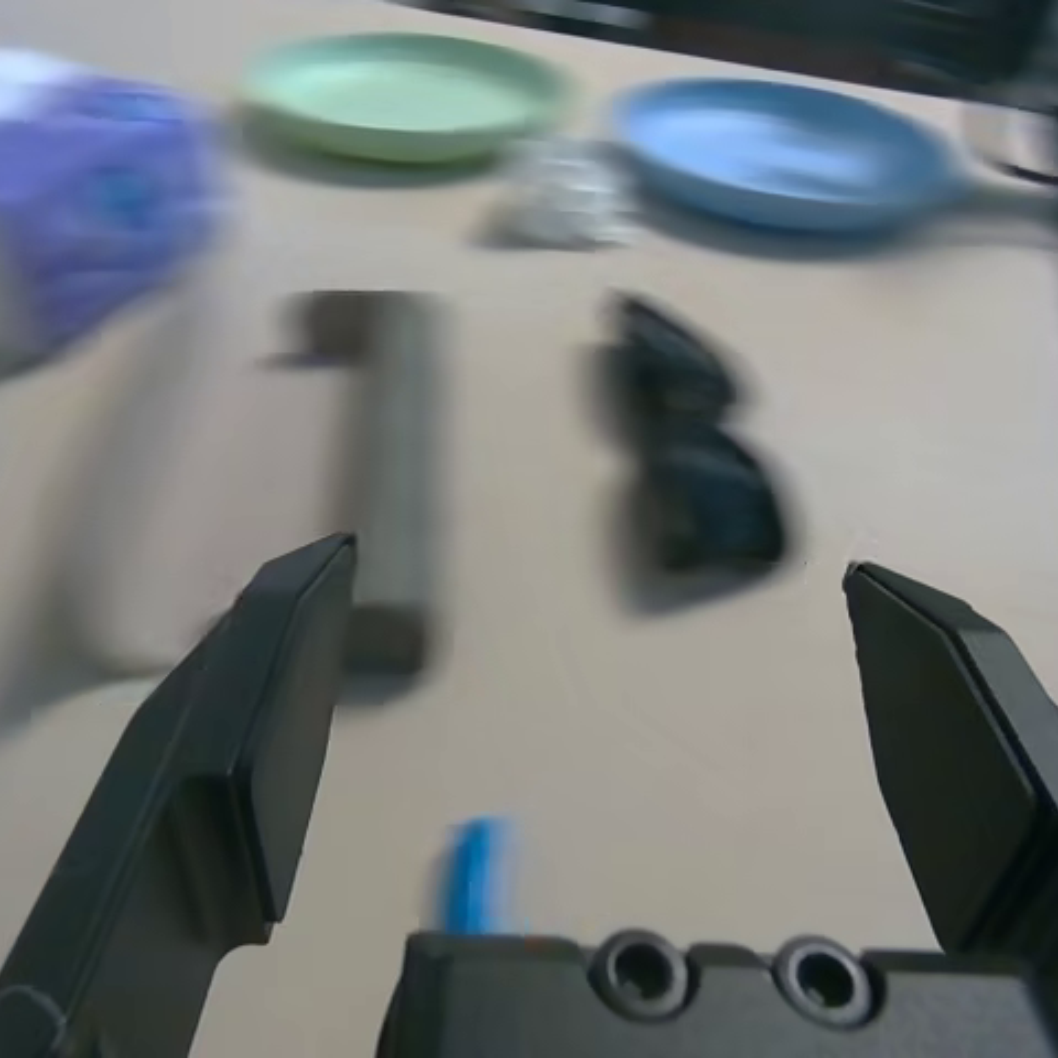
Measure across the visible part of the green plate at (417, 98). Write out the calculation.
Actual size ≈ 18.5 cm
Edges: (245, 98), (563, 98)
Size in pixels = 563 − 245 = 318 px
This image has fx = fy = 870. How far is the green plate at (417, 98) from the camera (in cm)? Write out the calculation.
Depth = focal length × actual size ÷ size in pixels = 870 × 18.5 ÷ 318 = 50.6 cm
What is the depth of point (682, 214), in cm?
46.0
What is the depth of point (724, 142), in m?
0.541
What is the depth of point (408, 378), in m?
0.285
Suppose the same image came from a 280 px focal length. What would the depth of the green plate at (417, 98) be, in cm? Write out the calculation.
Depth = focal length × actual size ÷ size in pixels = 280 × 18.5 ÷ 318 = 16.3 cm
